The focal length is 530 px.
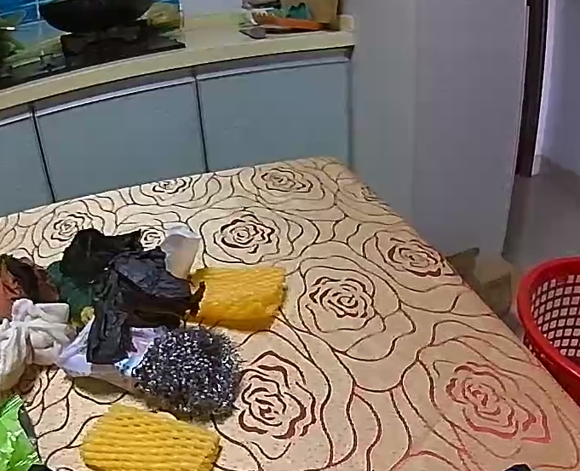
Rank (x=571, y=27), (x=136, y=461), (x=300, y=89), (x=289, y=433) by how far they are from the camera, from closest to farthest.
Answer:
(x=136, y=461) < (x=289, y=433) < (x=300, y=89) < (x=571, y=27)

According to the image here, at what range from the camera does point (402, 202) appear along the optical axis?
3.953 ft

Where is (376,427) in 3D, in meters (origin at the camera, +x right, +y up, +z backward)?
(0.054, -0.115, -0.301)

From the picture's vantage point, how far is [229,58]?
1140 millimetres

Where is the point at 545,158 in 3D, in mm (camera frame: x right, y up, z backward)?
(1289, 431, -2442)

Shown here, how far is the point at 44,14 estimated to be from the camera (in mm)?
1139

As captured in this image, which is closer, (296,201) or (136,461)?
(136,461)

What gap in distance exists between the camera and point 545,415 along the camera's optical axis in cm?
29.9

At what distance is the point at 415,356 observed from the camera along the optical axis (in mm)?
358

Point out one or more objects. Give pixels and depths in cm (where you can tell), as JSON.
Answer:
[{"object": "steel scourer", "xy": [187, 373], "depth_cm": 30.8}, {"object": "green wrapper", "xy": [0, 458], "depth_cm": 26.1}, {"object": "yellow foam net", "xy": [150, 451]}, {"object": "white rag", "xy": [23, 345], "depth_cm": 33.4}, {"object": "kitchen counter", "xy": [104, 75], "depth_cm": 104.7}]

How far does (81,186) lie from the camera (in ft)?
3.679

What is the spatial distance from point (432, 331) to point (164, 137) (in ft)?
2.996

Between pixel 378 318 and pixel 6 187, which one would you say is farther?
pixel 6 187

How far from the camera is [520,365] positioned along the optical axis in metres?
0.342

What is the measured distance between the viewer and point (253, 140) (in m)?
1.244

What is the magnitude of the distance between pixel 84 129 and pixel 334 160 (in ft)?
2.098

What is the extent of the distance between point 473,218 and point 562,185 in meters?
1.414

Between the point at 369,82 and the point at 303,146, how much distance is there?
0.763ft
